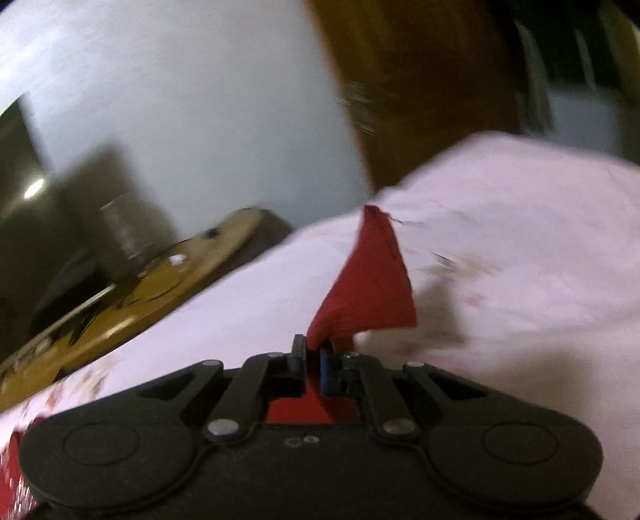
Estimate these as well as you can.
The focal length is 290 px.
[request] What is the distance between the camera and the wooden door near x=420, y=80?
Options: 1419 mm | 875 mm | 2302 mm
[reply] 875 mm
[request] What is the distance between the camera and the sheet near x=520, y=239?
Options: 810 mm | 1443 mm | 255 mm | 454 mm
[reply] 255 mm
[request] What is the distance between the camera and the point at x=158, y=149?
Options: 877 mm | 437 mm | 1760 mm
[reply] 877 mm
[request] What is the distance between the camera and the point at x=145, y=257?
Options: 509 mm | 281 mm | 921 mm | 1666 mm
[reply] 921 mm
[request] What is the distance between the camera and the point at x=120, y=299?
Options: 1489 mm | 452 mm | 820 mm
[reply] 820 mm
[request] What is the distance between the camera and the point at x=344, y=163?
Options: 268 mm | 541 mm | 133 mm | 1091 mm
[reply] 1091 mm
